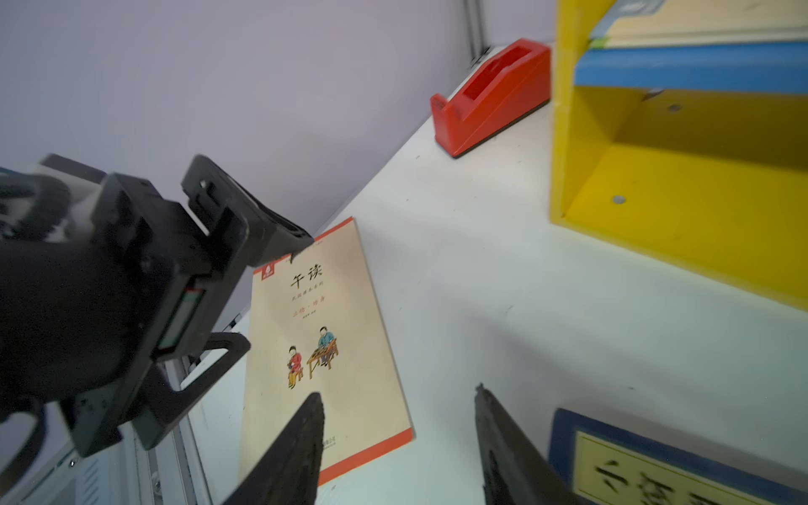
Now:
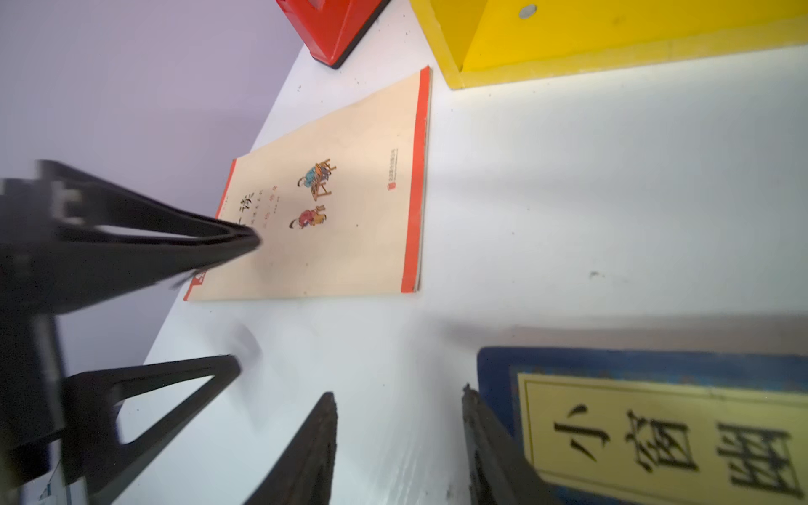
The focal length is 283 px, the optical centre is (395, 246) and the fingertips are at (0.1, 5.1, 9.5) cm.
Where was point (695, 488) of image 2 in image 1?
out of view
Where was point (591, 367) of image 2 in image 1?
[624, 441]
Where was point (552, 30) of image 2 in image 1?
[633, 221]
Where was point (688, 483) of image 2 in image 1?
out of view
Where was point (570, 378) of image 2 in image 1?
[610, 443]
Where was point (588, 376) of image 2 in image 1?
[621, 445]
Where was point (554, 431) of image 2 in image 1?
[595, 470]
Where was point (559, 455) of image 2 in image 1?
[596, 485]
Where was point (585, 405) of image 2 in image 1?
[616, 461]
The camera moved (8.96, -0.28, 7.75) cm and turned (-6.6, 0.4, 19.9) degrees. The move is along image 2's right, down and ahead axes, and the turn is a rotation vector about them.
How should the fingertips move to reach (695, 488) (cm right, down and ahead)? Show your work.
In image 1: out of view, so can't triangulate
Estimated depth ≈ 7.5 cm
Right of the camera ≈ 8.0 cm
Down from the camera ≈ 6.0 cm
From the fingertips = (right, down, depth) - fingertips = (8.0, 6.0, 7.5) - (0.1, 5.1, 9.5) = (7.9, 0.9, -2.0) cm
Between the fingers? no
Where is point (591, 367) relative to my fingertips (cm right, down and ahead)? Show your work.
In image 1: (624, 441)
Lens distortion: small, but non-square pixels can throw off triangulation
Estimated depth ≈ 9.3 cm
Right of the camera ≈ 6.5 cm
Down from the camera ≈ 3.7 cm
From the fingertips = (right, down, depth) - fingertips = (6.5, 3.7, 9.3) - (0.1, 5.1, 9.5) = (6.4, -1.4, -0.2) cm
Between the fingers? no
